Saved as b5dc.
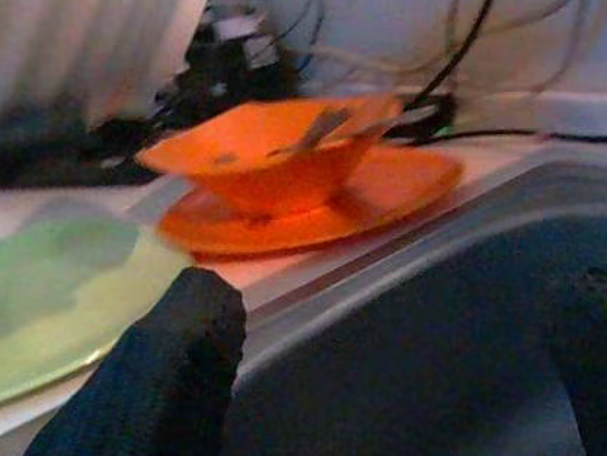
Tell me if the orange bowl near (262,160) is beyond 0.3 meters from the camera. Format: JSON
{"result": true}
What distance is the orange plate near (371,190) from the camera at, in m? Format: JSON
{"result_m": 0.438}
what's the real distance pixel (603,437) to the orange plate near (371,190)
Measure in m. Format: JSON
{"result_m": 0.365}
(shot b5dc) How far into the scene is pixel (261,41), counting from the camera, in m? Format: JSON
{"result_m": 0.747}
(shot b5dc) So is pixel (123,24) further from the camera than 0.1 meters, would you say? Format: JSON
{"result": true}
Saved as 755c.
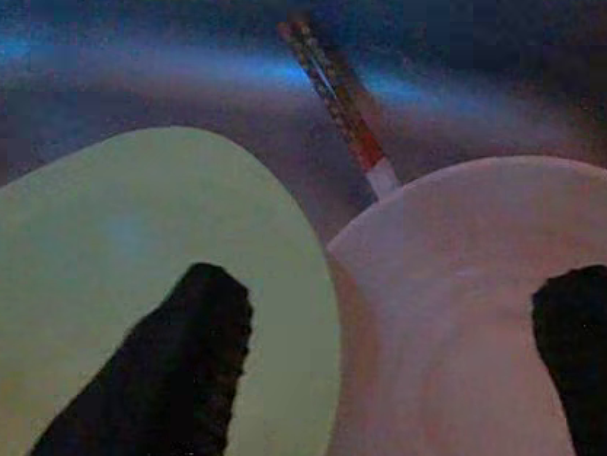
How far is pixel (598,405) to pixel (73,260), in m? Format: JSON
{"result_m": 0.257}
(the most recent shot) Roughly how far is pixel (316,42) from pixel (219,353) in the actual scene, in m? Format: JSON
{"result_m": 0.265}
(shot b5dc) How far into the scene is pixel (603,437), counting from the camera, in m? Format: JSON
{"result_m": 0.078}
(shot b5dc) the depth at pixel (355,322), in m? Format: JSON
{"result_m": 0.318}
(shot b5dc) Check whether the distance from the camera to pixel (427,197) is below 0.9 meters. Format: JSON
{"result": true}
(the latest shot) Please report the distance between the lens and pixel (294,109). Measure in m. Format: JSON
{"result_m": 0.332}
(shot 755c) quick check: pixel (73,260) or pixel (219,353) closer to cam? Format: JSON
{"result": "pixel (219,353)"}
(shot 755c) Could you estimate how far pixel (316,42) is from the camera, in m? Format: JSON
{"result_m": 0.321}
